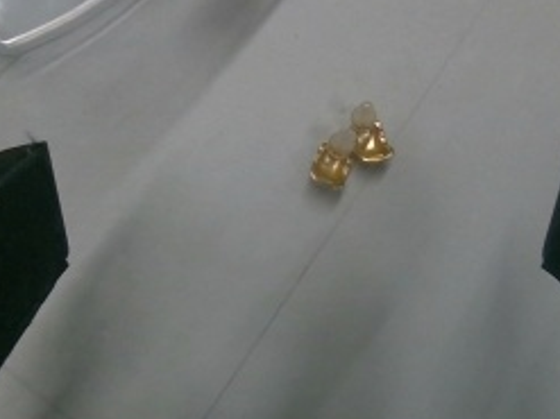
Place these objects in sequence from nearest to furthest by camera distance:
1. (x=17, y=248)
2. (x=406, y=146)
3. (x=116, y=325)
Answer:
(x=17, y=248) → (x=116, y=325) → (x=406, y=146)

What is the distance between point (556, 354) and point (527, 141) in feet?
0.186

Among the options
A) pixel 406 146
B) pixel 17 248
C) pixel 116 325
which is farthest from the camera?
pixel 406 146

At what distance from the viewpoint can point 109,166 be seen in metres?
0.121

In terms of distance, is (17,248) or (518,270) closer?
(17,248)

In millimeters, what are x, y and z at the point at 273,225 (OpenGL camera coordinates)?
(-2, -4, -122)

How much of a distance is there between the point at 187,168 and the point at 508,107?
0.299 feet

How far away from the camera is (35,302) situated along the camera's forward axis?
0.077 meters

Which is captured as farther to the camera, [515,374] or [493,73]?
[493,73]

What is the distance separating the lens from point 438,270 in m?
0.124

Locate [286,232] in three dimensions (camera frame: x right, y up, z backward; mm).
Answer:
(2, -6, -122)

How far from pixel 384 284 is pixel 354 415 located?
31 millimetres

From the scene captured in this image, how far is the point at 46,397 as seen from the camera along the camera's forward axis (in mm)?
106

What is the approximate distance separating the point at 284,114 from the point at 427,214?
45 mm

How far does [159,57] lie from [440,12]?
0.270 feet

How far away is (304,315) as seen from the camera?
0.117 m

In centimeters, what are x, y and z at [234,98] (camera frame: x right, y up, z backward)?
(-1.2, 2.9, -13.0)

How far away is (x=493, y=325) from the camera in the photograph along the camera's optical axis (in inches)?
4.81

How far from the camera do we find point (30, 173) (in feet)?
0.254

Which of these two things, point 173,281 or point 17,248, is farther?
point 173,281

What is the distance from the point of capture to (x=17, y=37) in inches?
5.01

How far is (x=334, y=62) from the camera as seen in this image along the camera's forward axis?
0.136 meters

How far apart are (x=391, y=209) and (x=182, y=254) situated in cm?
5.4
